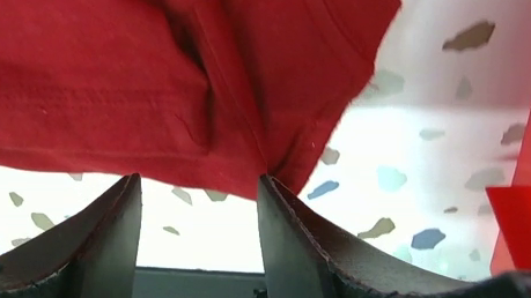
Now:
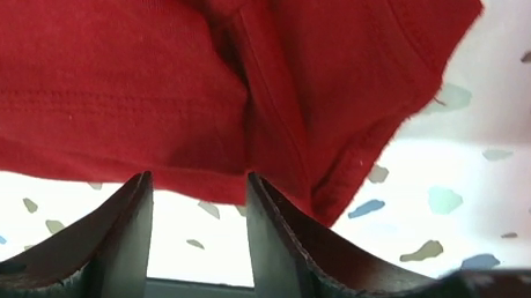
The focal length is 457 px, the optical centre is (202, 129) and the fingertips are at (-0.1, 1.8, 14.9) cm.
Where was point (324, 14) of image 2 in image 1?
[269, 11]
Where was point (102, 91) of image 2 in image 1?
[78, 86]
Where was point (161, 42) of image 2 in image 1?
[129, 38]
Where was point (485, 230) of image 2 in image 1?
[429, 206]
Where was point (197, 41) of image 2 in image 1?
[160, 36]
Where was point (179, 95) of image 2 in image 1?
[148, 86]
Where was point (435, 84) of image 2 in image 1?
[368, 71]
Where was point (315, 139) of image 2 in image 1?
[270, 124]
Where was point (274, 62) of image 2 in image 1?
[228, 54]
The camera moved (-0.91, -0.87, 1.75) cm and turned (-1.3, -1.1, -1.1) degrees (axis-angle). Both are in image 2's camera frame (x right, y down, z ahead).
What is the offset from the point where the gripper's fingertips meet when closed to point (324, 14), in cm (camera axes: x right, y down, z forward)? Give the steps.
Match in image 1: (269, 11)
Lens distortion: small
Corrected for the turn = (269, 11) rotated by (1.3, 1.1, 1.1) degrees = (281, 1)
Disparity in x = 281 - 324 = -43 px
Pixels from centre = 281 - 202 = 79 px
Depth = (focal length * move right - pixels from centre * move ahead) / disparity = (457 * (-0.91) - 79 * 1.75) / (-43) = (-415.87 - 138.25) / (-43) = -554.12 / (-43) = 12.9 cm
Right of the camera = (x - centre x) * depth / focal length = (324 - 202) * 12.9 / 457 = 3.4 cm
Down from the camera = (y - centre y) * depth / focal length = (14 - 129) * 12.9 / 457 = -3.2 cm
Offset = (right, down, depth) - fingertips = (3.4, -3.2, 12.9) - (-0.1, 1.8, 14.9) = (3.5, -5.0, -2.0) cm
Is that point where the fingertips would close? no
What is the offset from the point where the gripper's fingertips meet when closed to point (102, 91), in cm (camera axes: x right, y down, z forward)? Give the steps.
Match in image 1: (78, 86)
Lens distortion: small
Corrected for the turn = (78, 86) rotated by (1.3, 1.1, 1.1) degrees = (88, 73)
Disparity in y = 73 - 91 = -18 px
Pixels from centre = 73 - 129 = -56 px
Depth = (focal length * move down - pixels from centre * move ahead) / disparity = (457 * (-0.87) - (-56) * 1.75) / (-18) = (-397.59 - (-98)) / (-18) = -299.59 / (-18) = 16.6 cm
Right of the camera = (x - centre x) * depth / focal length = (102 - 202) * 16.6 / 457 = -3.6 cm
Down from the camera = (y - centre y) * depth / focal length = (91 - 129) * 16.6 / 457 = -1.4 cm
Offset = (right, down, depth) - fingertips = (-3.6, -1.4, 16.6) - (-0.1, 1.8, 14.9) = (-3.5, -3.2, 1.7) cm
Is that point where the fingertips would close? no
